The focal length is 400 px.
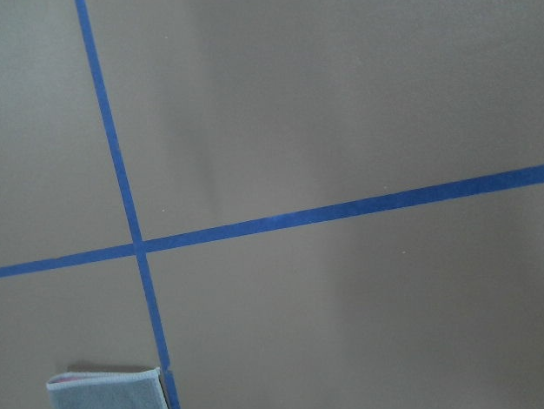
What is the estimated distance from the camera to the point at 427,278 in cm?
25.5

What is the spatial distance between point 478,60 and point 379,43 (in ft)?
0.19

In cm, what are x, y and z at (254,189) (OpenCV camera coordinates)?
(-1.3, -1.1, 29.1)

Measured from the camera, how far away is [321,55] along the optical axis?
26.3cm

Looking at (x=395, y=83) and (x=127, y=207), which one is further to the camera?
(x=127, y=207)

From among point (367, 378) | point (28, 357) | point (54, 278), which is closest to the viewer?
point (367, 378)

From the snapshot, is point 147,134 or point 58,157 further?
point 58,157

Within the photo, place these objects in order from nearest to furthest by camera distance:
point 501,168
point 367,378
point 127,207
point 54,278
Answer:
1. point 501,168
2. point 367,378
3. point 127,207
4. point 54,278

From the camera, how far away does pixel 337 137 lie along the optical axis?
0.871 feet

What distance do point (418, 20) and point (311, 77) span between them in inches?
2.83

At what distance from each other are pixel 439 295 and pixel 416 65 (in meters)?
0.14

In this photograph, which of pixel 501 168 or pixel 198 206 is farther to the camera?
pixel 198 206

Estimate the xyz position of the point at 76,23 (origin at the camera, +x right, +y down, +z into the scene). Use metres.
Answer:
(-0.163, -0.150, 0.332)

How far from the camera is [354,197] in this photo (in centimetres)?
26.5

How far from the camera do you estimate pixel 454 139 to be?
24.1 centimetres

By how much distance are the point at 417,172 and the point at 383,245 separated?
0.169 feet

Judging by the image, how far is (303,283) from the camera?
285mm

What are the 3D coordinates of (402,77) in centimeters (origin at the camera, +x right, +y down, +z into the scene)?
(8.1, -7.8, 24.7)

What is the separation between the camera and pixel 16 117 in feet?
1.21

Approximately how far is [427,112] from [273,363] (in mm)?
206

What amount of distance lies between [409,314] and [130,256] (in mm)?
223

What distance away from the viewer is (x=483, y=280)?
244mm

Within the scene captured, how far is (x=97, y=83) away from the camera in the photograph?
0.33 metres
